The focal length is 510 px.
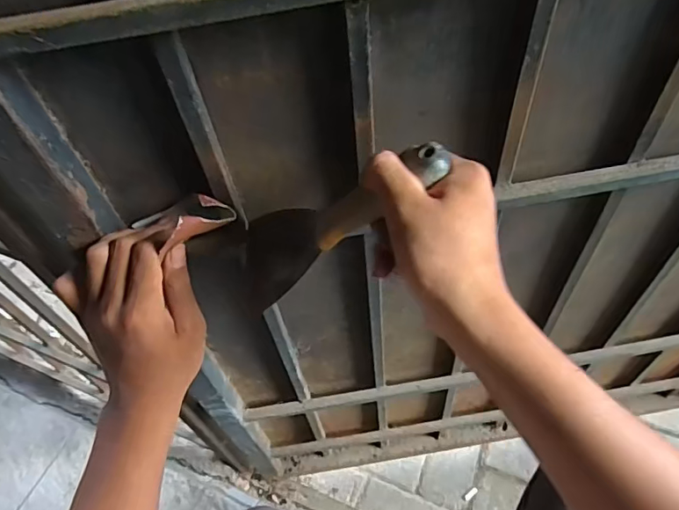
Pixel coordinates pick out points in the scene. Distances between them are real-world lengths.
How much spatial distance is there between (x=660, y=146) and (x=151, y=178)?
0.427 m

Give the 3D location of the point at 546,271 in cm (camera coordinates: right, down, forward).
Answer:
(23.8, 1.9, 58.5)

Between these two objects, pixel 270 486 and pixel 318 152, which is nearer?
pixel 318 152

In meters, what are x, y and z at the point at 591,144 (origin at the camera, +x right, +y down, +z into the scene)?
(0.210, -0.092, 0.426)

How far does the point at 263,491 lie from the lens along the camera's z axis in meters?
0.986

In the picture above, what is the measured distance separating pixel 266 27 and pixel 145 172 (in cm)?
15.0

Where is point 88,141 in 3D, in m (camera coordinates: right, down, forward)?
(-0.176, -0.080, 0.354)

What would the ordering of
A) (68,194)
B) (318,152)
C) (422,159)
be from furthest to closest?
(318,152), (68,194), (422,159)

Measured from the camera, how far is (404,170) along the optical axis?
0.308 meters

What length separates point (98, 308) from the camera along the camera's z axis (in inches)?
14.50

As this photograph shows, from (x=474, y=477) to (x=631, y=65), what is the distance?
0.889 m

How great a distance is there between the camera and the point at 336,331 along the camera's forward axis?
0.625 m

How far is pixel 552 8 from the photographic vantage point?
30.8 cm

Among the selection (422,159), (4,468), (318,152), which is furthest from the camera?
(4,468)

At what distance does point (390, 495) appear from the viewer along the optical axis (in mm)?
1015

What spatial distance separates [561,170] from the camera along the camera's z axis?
1.452 ft

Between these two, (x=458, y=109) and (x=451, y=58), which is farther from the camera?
(x=458, y=109)

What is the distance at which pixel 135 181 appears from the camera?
391 mm

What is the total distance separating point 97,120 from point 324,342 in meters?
0.390

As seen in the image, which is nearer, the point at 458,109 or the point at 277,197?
the point at 458,109

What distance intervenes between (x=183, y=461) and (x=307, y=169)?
0.740 m

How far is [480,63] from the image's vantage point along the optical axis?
345 millimetres

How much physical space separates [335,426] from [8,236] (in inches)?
25.09
